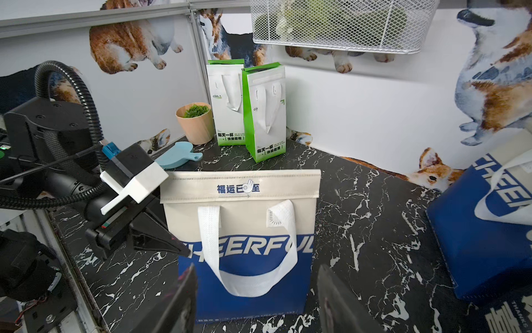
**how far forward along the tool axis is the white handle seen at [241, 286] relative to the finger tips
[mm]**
Approximately 106mm

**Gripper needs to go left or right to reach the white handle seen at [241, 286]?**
Left

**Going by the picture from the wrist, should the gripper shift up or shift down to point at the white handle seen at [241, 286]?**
Down

